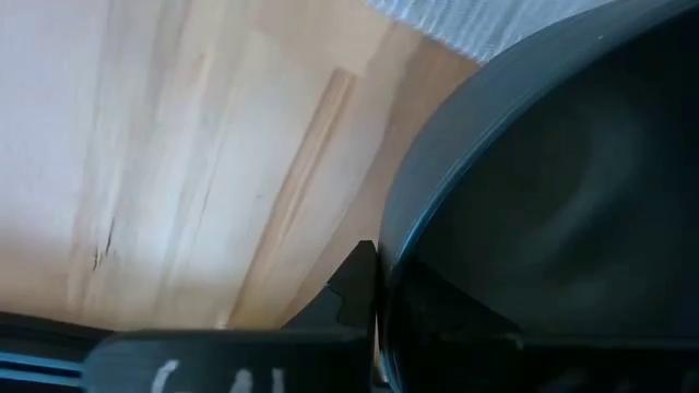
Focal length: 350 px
For my depth test, please say which of the point at x=59, y=193 and the point at x=368, y=246 is the farther object.
Answer:
The farther one is the point at x=59, y=193.
Pick the farther one: the point at x=295, y=31 or the point at x=255, y=321.
Answer:
The point at x=255, y=321 is more distant.
How far off is the point at x=196, y=69 from the point at x=287, y=242, in centimeters?
Answer:
Close to 9.4cm.
Distance from the point at x=255, y=321 to the point at x=368, y=246, in centimeters?
Answer:
Roughly 14.0cm in a straight line.
Can you tell me which is farther away, the point at x=287, y=242 or the point at x=342, y=50?
Answer:
That would be the point at x=287, y=242.
